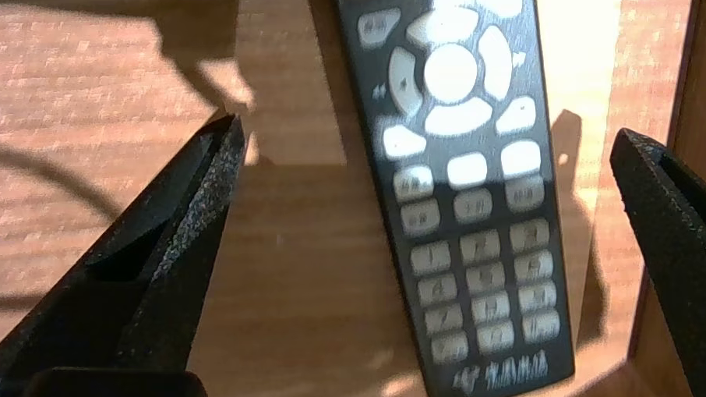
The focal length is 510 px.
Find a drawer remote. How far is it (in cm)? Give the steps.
Location: (467, 179)
Edge pixels: (376, 188), (551, 154)
Size in the image = √((551 - 376)² + (188 - 154)²) = 178 px
Physical size ≈ 5.2 cm
Distance = focal length · physical size / size in the image = 510 · 5.2 / 178 = 14.9 cm
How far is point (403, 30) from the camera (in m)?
0.131
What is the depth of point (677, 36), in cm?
15.1
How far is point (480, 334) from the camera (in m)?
0.162
